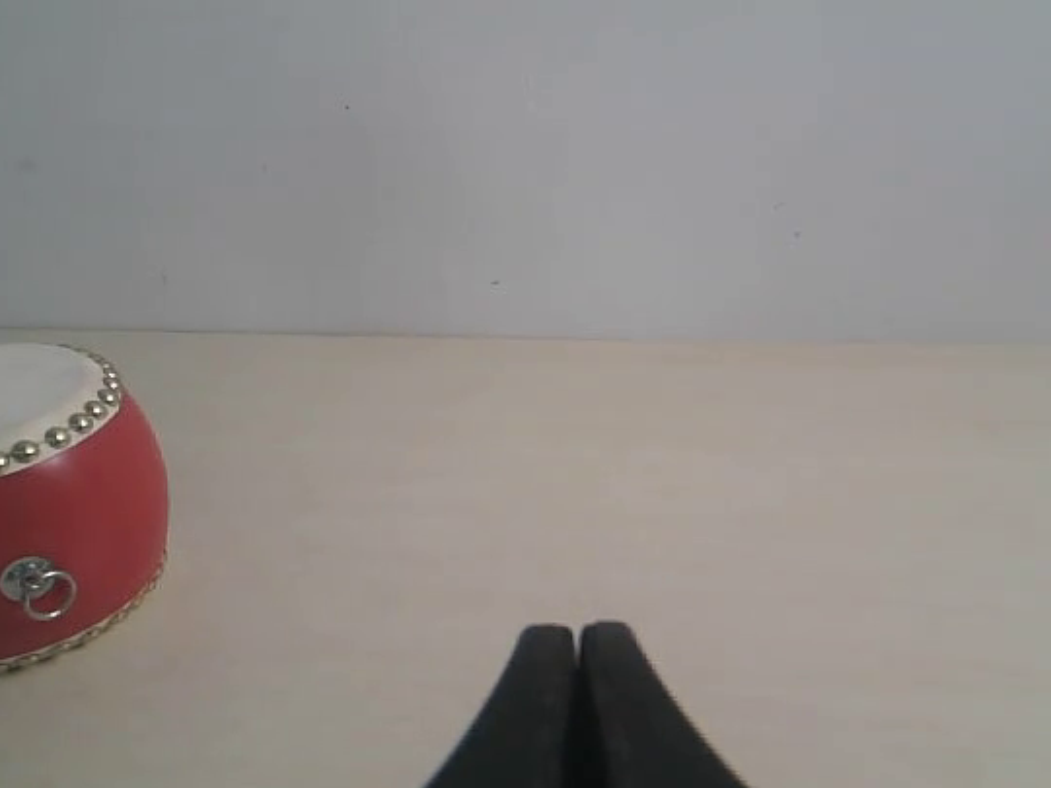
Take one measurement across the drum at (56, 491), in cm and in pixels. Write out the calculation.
True span ≈ 13.5 cm
Endpoints: (56, 347), (56, 654)
Apparent span = 654 − 347 = 307 px
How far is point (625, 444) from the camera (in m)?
0.57
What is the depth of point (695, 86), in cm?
60.1
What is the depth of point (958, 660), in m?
0.41
